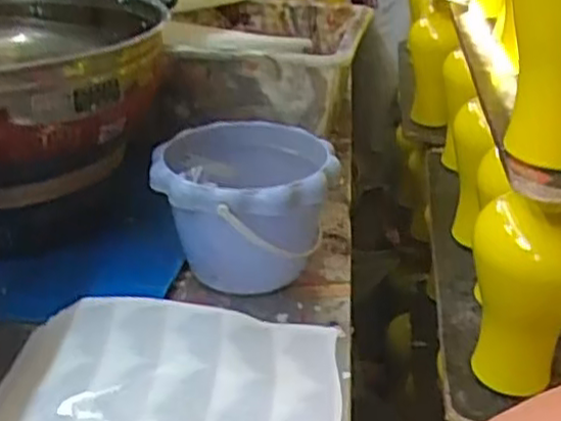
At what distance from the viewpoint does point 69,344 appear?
1.897 feet

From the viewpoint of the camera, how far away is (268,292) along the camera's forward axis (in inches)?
25.87

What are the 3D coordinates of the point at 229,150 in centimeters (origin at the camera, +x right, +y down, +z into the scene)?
(-5.2, -6.1, 74.2)

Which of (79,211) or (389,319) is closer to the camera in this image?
(79,211)

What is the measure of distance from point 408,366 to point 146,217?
2.231 ft

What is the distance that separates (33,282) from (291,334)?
0.243 meters

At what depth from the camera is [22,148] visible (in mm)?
589

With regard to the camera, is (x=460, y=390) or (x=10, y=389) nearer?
(x=10, y=389)

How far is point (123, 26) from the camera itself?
812 mm

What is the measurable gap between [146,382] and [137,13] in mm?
412

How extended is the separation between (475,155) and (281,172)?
272 millimetres

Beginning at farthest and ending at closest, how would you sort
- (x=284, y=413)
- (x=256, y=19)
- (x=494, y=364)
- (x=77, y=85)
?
1. (x=256, y=19)
2. (x=494, y=364)
3. (x=77, y=85)
4. (x=284, y=413)

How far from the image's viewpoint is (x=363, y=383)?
4.057 feet

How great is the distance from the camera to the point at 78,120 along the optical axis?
59.2 cm

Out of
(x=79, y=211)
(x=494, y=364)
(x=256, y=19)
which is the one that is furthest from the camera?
(x=256, y=19)

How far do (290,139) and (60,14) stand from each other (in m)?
0.360

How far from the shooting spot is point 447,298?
2.567ft

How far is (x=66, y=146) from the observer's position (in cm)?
61.4

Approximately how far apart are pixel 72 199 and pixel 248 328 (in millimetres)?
219

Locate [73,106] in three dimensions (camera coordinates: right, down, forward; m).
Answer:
(-0.163, -0.082, 0.580)

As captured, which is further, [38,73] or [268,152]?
[268,152]

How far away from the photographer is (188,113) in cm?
90.0

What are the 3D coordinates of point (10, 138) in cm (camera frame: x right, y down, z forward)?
(-20.9, -5.6, 57.3)
